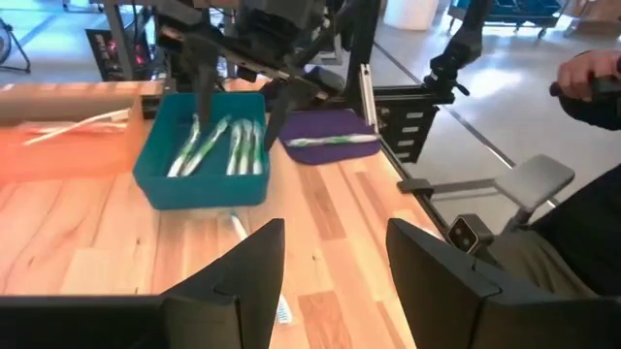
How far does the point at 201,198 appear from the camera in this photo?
0.452 meters

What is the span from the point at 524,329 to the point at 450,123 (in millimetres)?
2791

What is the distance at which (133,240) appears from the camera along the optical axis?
414 mm

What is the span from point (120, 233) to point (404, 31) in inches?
185.16

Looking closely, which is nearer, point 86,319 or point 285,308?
point 86,319

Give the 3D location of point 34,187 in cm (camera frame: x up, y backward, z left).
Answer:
(-1.5, -47.1, 42.2)

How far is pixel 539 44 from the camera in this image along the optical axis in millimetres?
4564

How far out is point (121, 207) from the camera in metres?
0.456

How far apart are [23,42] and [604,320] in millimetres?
4168

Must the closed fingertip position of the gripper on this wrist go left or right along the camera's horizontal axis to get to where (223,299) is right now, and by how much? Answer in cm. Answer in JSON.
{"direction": "left", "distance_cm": 2.6}

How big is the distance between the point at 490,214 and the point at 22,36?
425.8cm

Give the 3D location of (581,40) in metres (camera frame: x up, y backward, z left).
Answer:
(2.135, -4.831, -4.182)

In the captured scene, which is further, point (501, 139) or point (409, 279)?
point (501, 139)

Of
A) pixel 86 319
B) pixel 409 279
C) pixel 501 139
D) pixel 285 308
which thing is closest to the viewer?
pixel 86 319

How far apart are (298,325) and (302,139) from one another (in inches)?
14.56

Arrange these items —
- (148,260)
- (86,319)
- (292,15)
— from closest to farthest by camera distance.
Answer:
1. (86,319)
2. (292,15)
3. (148,260)

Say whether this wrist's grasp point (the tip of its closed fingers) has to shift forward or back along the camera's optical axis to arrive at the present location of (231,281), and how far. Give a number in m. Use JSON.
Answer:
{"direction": "back", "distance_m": 0.048}

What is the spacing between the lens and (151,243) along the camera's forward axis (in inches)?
16.25

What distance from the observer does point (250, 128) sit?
614 mm

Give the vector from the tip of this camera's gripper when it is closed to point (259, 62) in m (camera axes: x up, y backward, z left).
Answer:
(0.131, -0.195, 0.061)

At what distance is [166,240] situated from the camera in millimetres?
419

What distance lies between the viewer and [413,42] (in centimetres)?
397.6

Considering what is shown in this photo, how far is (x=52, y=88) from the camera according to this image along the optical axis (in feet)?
2.035

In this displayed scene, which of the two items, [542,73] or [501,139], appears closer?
[501,139]

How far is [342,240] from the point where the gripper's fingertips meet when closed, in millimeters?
342

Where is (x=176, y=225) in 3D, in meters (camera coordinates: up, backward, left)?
(-0.067, -0.440, 0.192)

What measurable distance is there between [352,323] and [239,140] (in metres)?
0.377
